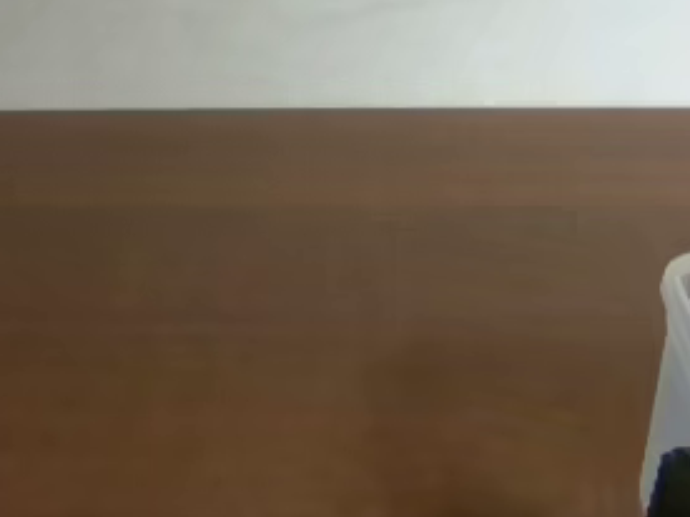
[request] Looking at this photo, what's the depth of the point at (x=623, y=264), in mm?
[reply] Around 458 mm.
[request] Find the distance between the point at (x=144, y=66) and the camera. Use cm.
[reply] Approximately 60.9 cm.
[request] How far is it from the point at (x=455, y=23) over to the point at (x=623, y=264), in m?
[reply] Roughly 0.238 m in a straight line.
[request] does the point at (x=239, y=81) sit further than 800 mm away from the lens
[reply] no
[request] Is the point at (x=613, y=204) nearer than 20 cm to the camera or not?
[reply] no
